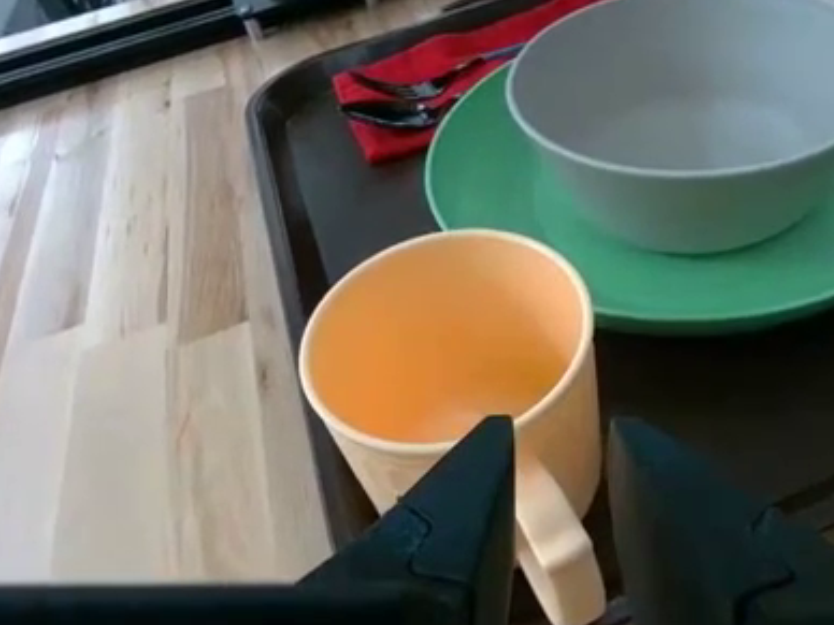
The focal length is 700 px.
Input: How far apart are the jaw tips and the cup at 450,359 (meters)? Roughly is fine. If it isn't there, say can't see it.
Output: 0.15 meters.
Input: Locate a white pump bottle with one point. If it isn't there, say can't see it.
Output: can't see it
